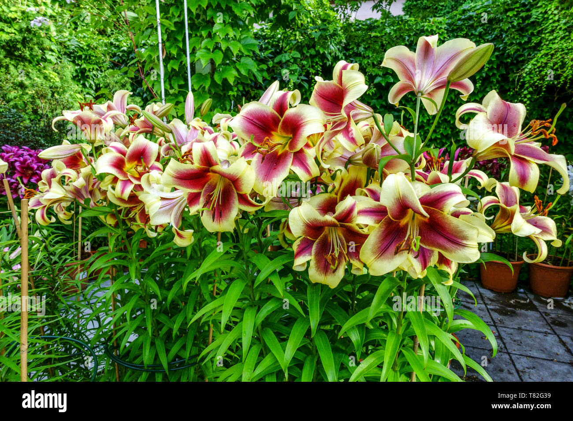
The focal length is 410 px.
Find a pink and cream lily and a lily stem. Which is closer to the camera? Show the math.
Pink and cream lily: pixel (414, 227), depth: about 58.9 cm
Lily stem: pixel (400, 314), depth: about 68.4 cm
Compare the depths: 58.9 < 68.4
Closer to the camera: pink and cream lily
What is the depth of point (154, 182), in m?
0.780
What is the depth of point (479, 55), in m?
0.573
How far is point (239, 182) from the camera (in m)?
0.642
